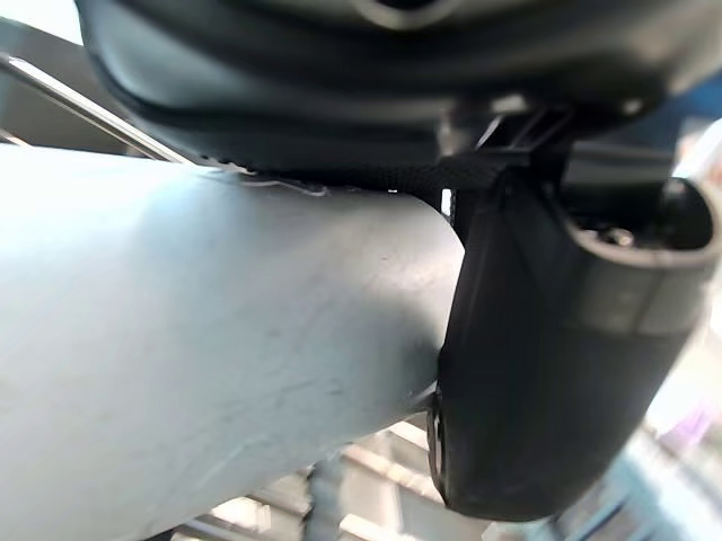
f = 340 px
the point at (x=246, y=480)–the point at (x=666, y=317) distance (m): 0.073
distance camera to the point at (x=19, y=211) (m): 0.050
sensor-to-cup @ (x=169, y=339) distance (m): 0.052
camera-to-point at (x=666, y=317) distance (m): 0.045
distance from camera to the point at (x=246, y=480) (m): 0.063
the point at (x=231, y=478) depth value (m): 0.061
line length the cup @ (x=169, y=339) to the point at (x=19, y=211) (m): 0.029
the point at (x=605, y=469) camera distance (m): 0.061
